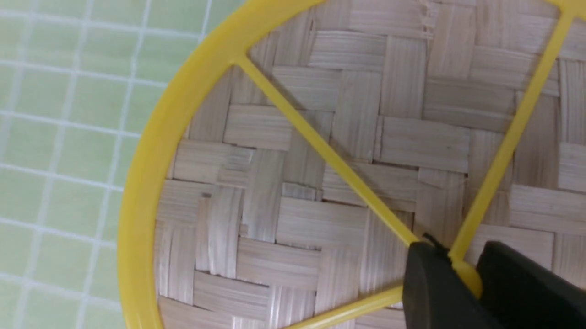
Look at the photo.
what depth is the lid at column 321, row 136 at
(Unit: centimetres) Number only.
14.8
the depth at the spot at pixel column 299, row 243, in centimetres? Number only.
14.6
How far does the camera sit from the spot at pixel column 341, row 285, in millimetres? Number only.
143
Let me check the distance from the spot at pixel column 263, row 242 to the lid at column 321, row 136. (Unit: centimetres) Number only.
4.3
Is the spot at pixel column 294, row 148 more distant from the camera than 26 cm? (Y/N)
N
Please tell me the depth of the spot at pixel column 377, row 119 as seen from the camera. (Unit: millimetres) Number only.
146
